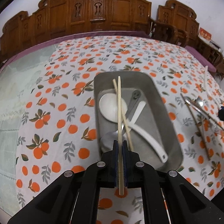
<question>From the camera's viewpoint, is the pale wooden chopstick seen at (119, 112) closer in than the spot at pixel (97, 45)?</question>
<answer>yes</answer>
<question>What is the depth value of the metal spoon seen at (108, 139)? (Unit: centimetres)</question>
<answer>16.4 cm</answer>
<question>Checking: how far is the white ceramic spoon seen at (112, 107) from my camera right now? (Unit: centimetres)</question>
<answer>20.1 cm</answer>
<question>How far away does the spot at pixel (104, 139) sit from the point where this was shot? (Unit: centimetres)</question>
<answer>16.4 cm</answer>
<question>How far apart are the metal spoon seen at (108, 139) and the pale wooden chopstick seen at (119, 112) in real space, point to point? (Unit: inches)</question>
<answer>1.9 in</answer>
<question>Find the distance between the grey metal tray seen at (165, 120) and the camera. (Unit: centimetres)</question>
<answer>17.3 cm</answer>
